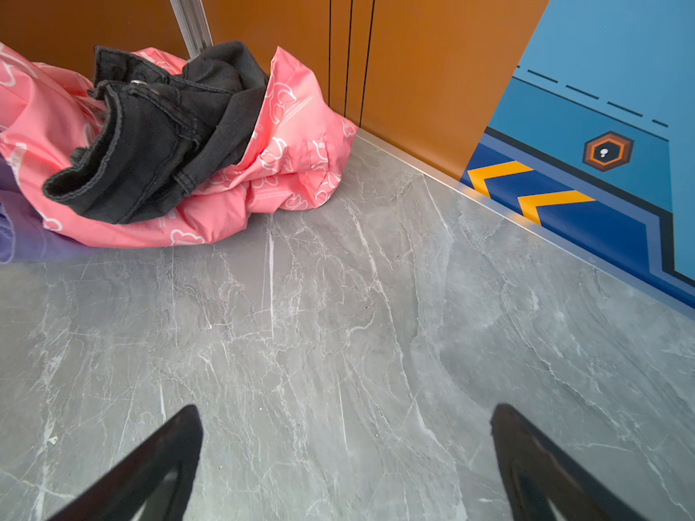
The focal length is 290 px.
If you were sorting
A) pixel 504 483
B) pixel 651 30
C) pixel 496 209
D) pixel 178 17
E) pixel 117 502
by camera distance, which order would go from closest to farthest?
1. pixel 117 502
2. pixel 504 483
3. pixel 651 30
4. pixel 496 209
5. pixel 178 17

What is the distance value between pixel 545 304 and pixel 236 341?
1.216ft

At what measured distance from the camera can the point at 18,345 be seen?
0.996 feet

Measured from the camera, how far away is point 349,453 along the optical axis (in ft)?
0.91

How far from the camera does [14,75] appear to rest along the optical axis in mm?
207

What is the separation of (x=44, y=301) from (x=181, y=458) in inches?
14.91

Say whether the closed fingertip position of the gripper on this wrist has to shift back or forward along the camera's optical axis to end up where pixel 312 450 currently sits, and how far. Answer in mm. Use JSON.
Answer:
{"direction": "forward", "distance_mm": 181}

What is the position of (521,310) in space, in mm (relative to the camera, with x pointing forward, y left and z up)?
(359, -212, -57)

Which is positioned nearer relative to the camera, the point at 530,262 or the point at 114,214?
the point at 114,214

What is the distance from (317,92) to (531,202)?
0.35 m

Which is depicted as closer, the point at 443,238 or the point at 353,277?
the point at 353,277

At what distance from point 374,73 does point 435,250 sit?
280mm

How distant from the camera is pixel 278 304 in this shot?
344 millimetres

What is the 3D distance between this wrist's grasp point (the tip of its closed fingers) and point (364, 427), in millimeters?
220

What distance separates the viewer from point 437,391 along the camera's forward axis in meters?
0.31

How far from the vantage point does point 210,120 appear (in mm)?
281

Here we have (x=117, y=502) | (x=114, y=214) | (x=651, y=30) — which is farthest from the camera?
(x=651, y=30)

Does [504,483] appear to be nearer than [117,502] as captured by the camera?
No

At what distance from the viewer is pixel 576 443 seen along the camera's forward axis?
11.54 inches

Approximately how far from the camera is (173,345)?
31.4 centimetres

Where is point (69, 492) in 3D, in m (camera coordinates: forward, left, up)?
(0.251, 0.234, -0.183)

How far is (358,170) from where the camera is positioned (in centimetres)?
45.7

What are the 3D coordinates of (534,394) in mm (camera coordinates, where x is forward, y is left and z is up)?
(313, -197, -132)

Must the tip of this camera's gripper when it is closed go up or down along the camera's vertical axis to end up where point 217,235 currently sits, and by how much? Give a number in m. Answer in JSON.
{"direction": "up", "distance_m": 0.073}

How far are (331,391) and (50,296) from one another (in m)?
0.33

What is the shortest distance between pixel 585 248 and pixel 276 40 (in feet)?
2.00

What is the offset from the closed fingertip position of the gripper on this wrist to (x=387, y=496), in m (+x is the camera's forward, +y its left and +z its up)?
(0.169, -0.036, -0.147)
